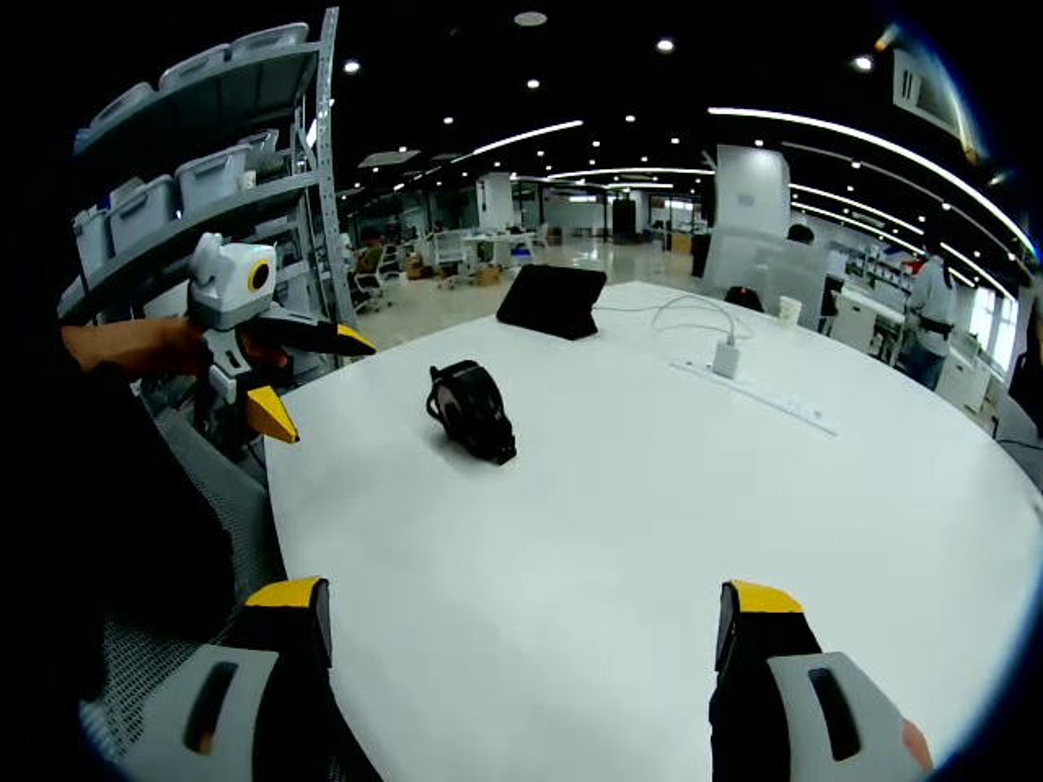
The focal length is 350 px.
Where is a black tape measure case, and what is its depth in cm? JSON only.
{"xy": [465, 403], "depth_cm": 32.9}
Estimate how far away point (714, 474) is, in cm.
29.9
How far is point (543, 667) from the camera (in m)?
0.170
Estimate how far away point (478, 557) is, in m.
0.246
